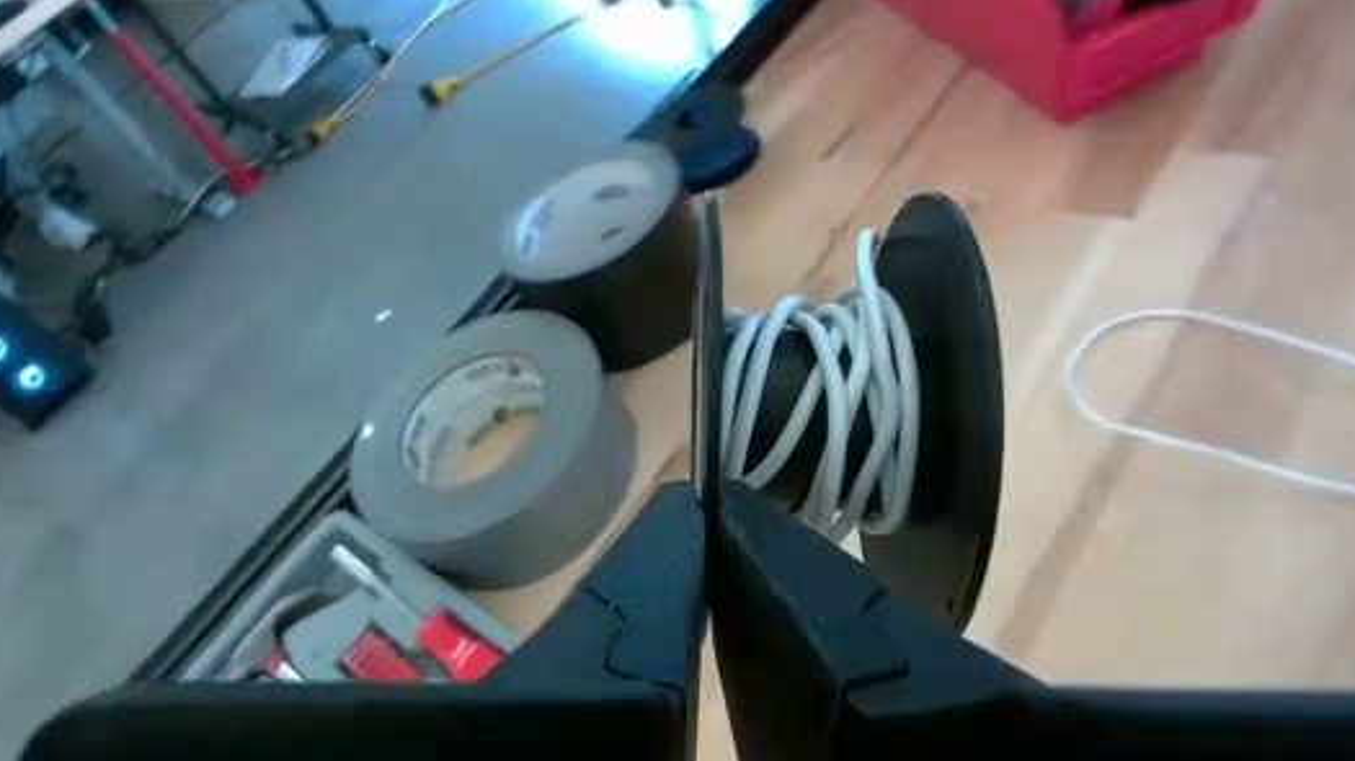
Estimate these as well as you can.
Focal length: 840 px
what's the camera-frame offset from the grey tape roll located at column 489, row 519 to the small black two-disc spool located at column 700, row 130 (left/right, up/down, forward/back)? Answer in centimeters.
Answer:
right 11.0 / up 21.9 / forward 16.0
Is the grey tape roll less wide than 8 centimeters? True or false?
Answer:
False.
